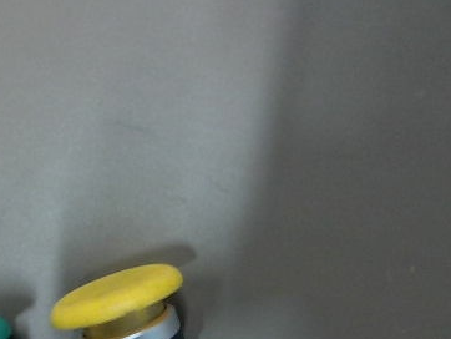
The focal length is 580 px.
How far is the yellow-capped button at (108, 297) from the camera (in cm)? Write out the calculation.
Actual span ≈ 3.8 cm
Edges: (52, 319), (180, 271)
Span in the image = sqrt((180 - 52)^2 + (319 - 271)^2) = 137 px
Distance from the camera = focal length * actual span / span in the image = 580 * 3.8 / 137 = 16.1 cm
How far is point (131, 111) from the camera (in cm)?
17.9
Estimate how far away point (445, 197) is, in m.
0.17
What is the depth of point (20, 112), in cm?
18.1
